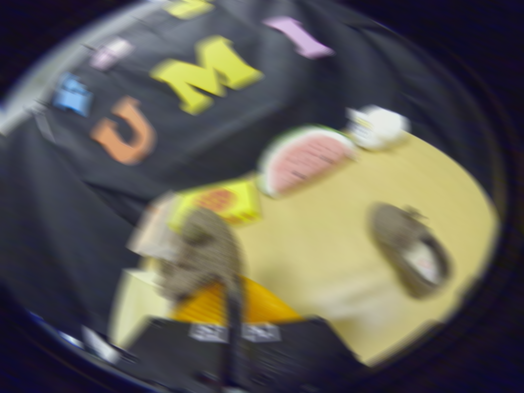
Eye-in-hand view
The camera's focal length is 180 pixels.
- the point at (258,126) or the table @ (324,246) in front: table @ (324,246)
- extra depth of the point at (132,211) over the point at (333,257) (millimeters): 544
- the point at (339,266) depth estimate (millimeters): 278
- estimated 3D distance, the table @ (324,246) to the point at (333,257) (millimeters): 37
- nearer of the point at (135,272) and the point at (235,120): point at (135,272)
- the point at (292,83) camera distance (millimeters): 568
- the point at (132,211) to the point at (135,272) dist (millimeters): 753
